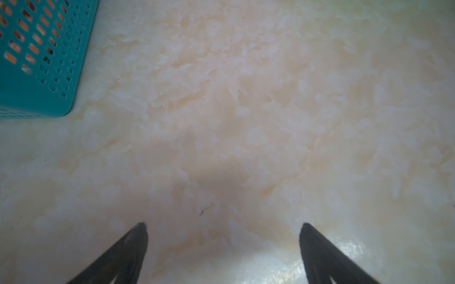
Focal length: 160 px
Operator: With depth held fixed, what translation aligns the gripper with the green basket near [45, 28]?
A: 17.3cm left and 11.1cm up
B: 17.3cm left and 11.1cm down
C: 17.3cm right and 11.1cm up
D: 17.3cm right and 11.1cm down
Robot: A
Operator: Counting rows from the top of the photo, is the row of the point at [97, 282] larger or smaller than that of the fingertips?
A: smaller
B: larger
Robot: B
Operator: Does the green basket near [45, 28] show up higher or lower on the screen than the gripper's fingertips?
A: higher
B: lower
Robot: A
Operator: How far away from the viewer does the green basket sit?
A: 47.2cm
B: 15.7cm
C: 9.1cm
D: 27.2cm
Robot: B
